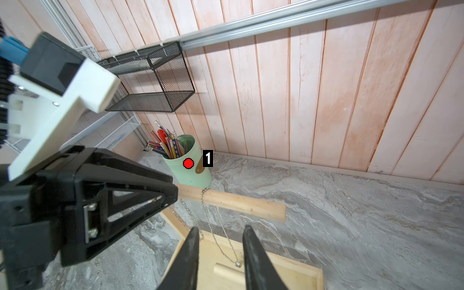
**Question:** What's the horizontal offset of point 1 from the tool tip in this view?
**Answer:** 99 millimeters left or so.

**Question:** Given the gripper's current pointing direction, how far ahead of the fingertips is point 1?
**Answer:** 317 millimeters or so.

